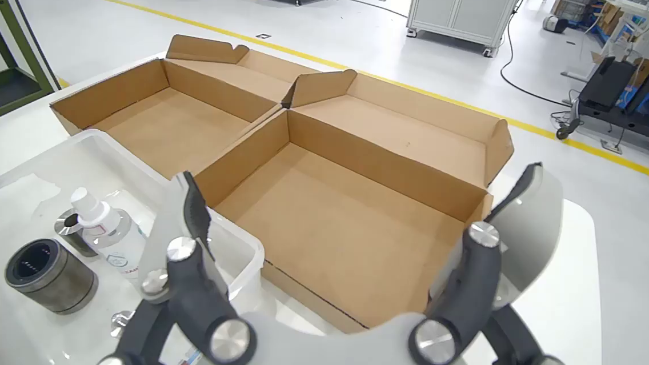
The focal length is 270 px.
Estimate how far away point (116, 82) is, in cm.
48.9
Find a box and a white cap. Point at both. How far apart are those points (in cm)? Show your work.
Box: pixel (357, 189), depth ~ 41.3 cm
White cap: pixel (93, 214), depth ~ 22.0 cm
Gap across the image ~ 22.9 cm
Depth gap = 41.3 - 22.0 = 19.3 cm
Straight-line distance = sqrt(gap across the image**2 + depth gap**2) = sqrt(22.9**2 + 19.3**2) = 29.9 cm
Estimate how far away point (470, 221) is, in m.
0.35
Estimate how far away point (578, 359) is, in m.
0.26
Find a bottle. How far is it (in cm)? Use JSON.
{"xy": [111, 233], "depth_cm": 23.3}
